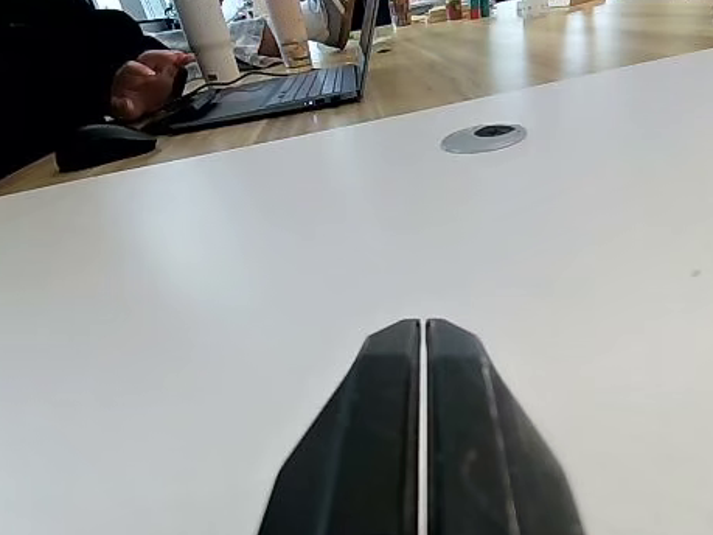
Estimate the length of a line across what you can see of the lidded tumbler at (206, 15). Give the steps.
Physical span ≈ 7.1 cm
Endpoints: (181, 22), (222, 12)
Span in the image = √((222 − 181)² + (22 − 12)²) = 42 px
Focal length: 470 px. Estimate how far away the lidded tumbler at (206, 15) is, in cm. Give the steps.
Depth = focal length × physical span ÷ span in the image = 470 × 7.1 ÷ 42 = 79.5 cm
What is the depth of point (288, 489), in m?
0.060
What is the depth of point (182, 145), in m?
0.542
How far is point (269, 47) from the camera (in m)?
1.063
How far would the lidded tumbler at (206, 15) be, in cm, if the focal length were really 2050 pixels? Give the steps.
Depth = focal length × physical span ÷ span in the image = 2050 × 7.1 ÷ 42 = 346.5 cm
